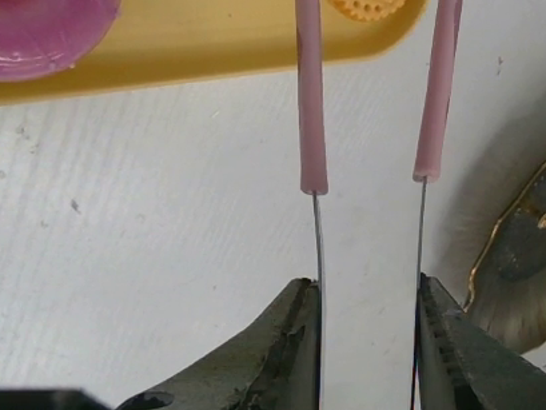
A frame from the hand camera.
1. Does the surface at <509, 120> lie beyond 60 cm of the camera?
Nope.
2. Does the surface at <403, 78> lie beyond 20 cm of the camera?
Yep.
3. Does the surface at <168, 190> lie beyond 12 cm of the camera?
Yep.
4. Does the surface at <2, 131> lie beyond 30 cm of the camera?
Nope.
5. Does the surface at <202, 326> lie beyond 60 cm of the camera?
Nope.
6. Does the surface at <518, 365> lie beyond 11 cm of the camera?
Nope.
